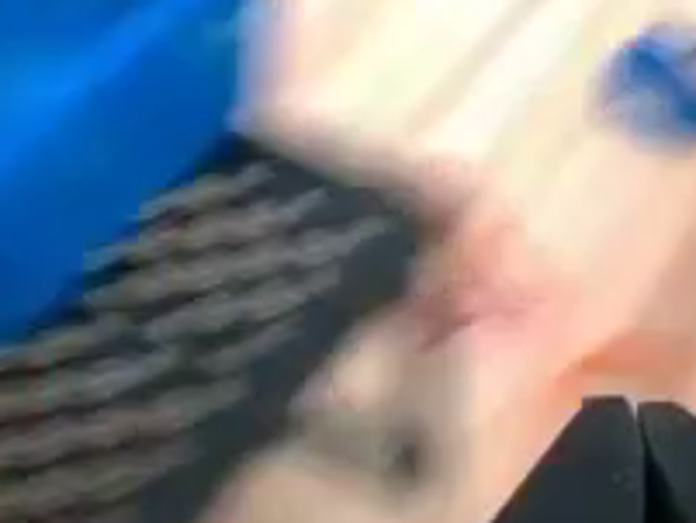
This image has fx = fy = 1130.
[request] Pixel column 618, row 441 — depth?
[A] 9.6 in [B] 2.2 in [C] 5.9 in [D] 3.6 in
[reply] D
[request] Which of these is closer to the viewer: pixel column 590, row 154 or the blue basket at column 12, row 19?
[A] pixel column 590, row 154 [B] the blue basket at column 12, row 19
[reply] B
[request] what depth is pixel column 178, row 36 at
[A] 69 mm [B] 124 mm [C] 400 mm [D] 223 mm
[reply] D
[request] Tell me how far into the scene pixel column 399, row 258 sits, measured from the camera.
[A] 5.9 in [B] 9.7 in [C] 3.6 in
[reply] B
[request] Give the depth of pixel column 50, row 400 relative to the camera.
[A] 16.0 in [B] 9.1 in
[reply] B
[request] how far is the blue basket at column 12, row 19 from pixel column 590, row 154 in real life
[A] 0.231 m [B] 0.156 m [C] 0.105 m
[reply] A
